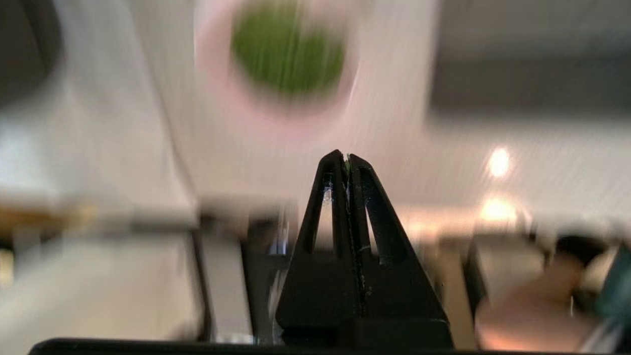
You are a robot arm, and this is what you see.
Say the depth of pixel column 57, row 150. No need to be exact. About 35 centimeters from the camera.
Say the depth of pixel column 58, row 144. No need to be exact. About 34 centimeters from the camera.
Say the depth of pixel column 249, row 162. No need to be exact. About 32 centimeters from the camera.
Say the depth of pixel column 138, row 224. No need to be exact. About 41 centimeters from the camera.
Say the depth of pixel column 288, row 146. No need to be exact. About 30 centimeters from the camera.
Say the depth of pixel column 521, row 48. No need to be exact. About 25 centimeters from the camera.
